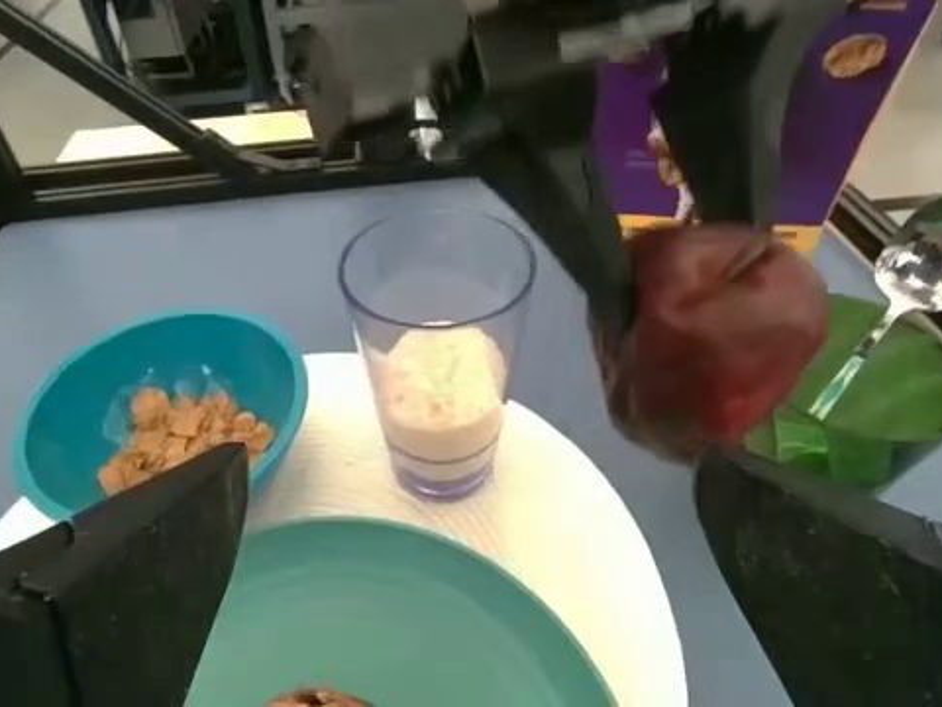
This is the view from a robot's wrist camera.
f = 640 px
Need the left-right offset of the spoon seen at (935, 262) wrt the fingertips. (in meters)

Right 0.208m

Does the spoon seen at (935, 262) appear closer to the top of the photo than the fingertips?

Yes

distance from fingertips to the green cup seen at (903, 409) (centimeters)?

27.1cm

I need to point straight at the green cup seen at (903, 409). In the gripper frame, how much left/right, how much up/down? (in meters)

Right 0.210m and down 0.065m

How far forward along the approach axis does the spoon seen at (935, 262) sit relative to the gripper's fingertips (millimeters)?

162mm

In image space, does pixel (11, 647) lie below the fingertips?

Yes

